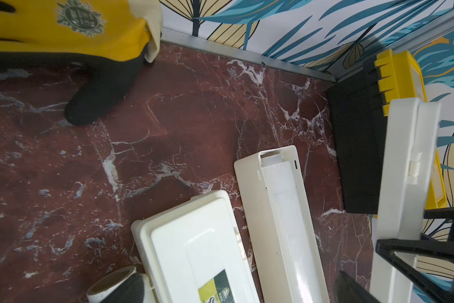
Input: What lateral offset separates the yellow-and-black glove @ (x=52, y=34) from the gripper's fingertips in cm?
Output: left by 17.4 centimetres
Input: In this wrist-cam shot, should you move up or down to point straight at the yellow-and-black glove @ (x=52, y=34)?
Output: up
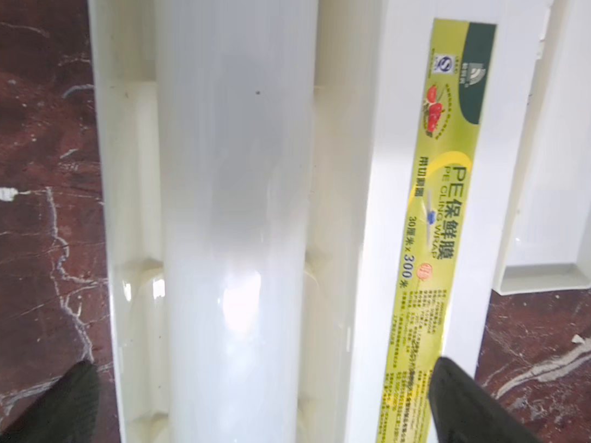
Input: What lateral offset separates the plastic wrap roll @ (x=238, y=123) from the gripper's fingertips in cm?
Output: left by 0.7 centimetres
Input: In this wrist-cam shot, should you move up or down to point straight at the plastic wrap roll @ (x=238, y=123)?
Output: up
